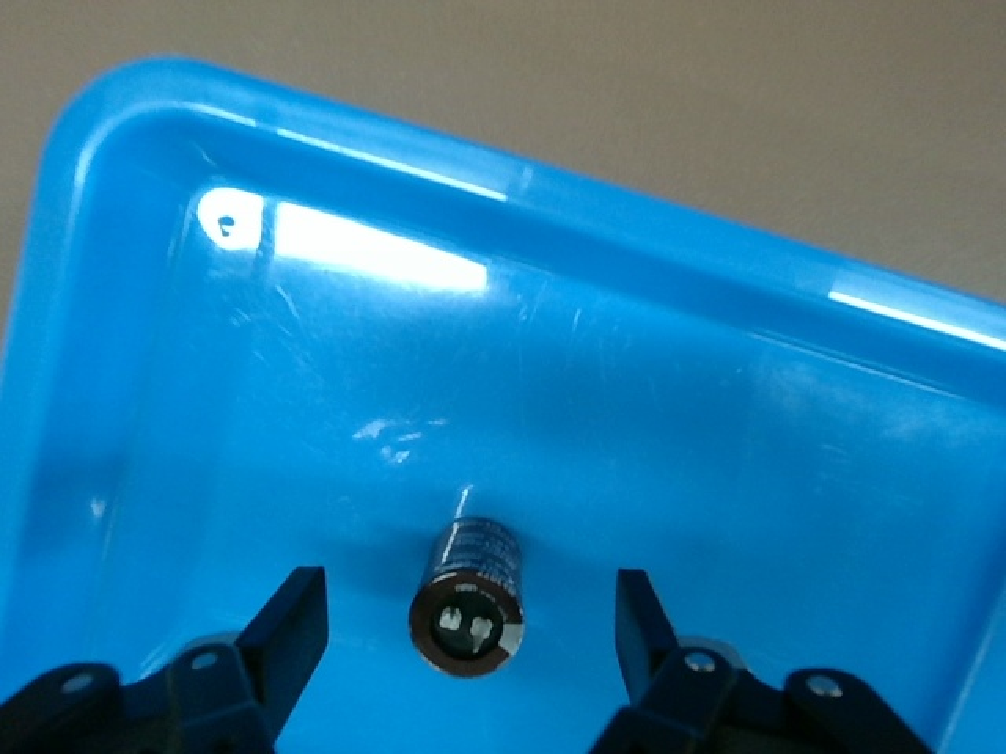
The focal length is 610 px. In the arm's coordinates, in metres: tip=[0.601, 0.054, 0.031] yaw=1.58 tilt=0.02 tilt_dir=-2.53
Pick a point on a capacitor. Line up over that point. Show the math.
Capacitor: at (466, 613)
Spot straight below the gripper: (469, 613)
Gap right in the image: about -0.001 m
Gap up in the image: about 0.004 m
Image right, in the arm's axes = (cos(yaw), sin(yaw)) = (cos(1.58), sin(1.58)) = (-0.009, 1.000)
Image up, in the arm's axes = (-sin(yaw), cos(yaw)) = (-1.000, -0.009)
Move = gap right * image right + gap up * image up = -0.001 * (-0.009, 1.000) + 0.004 * (-1.000, -0.009) = (-0.004, -0.001) m
Target = tip + move = (0.601, 0.054) + (-0.004, -0.001) = (0.597, 0.053) m
Length of the move = sqrt((-0.004)^2 + (-0.001)^2) = 0.004 m
Already lined up (within 0.02 m)? 0.004 < 0.02, so yes
